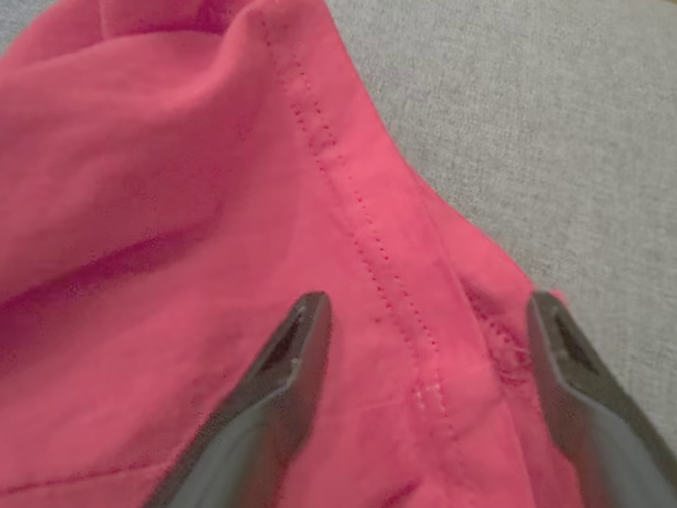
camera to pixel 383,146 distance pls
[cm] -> 12.6 cm.
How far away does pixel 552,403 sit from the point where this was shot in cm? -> 8.3 cm.
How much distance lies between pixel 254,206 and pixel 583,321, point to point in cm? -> 8.7 cm.
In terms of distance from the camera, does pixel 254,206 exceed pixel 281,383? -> Yes.
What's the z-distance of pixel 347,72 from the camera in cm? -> 13.6 cm.
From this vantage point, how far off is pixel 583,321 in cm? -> 11.5 cm.
